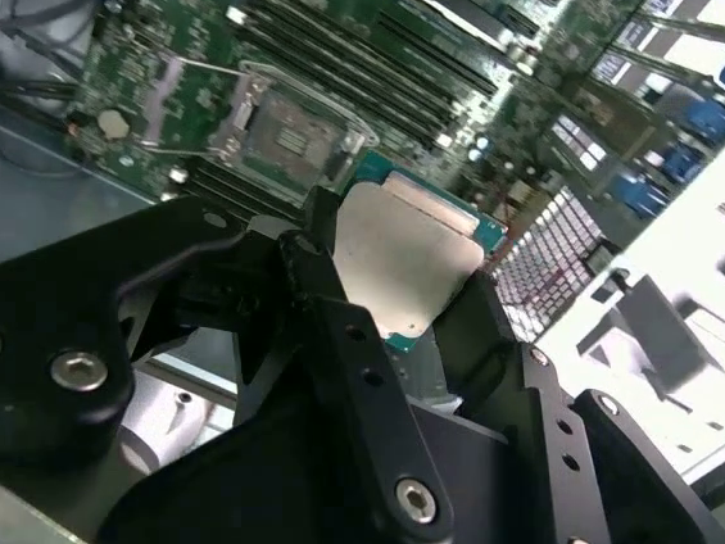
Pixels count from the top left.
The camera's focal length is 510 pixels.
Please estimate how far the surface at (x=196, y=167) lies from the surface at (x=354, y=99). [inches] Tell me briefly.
The real-world distance between the surface at (x=196, y=167) and the surface at (x=354, y=99) is approximately 4.9 inches.
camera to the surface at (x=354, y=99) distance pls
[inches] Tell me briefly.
Relative to the camera, the surface at (x=354, y=99) sits at a depth of 13.3 inches.
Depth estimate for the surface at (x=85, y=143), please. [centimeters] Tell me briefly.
The surface at (x=85, y=143) has a depth from the camera of 36.3 centimeters.
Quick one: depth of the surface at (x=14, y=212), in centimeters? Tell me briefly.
Along the camera's viewing axis, the surface at (x=14, y=212) is 29.6 centimeters out.
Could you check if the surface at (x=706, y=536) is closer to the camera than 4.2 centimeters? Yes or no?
No
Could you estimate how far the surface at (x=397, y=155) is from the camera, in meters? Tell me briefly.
The z-distance from the camera to the surface at (x=397, y=155) is 0.358 meters.
